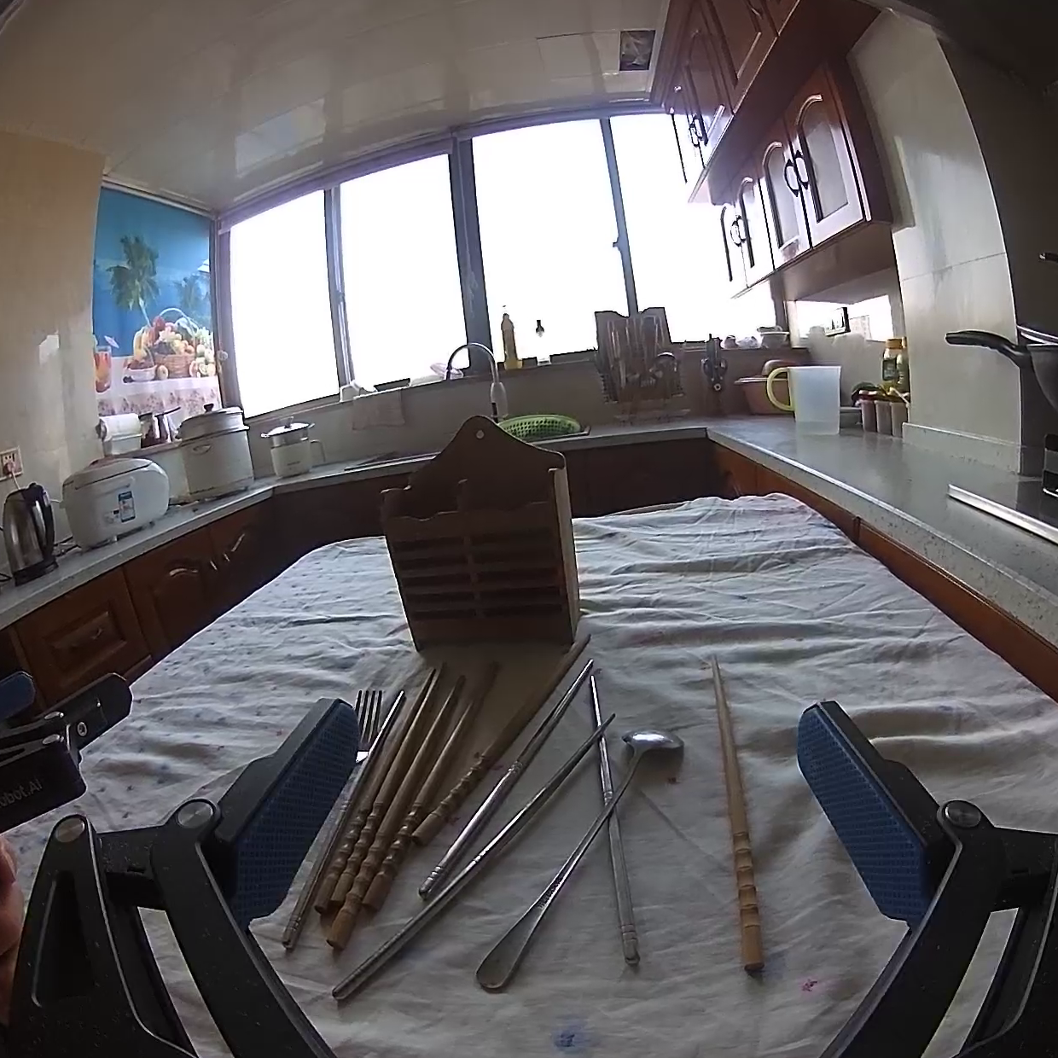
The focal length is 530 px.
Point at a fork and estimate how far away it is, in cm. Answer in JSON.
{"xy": [372, 697], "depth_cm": 36.5}
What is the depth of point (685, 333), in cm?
204.8
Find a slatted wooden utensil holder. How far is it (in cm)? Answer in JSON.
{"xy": [480, 528], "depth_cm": 40.3}
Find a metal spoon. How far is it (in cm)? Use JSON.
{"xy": [495, 971], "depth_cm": 15.3}
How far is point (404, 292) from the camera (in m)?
2.07
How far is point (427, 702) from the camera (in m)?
0.35
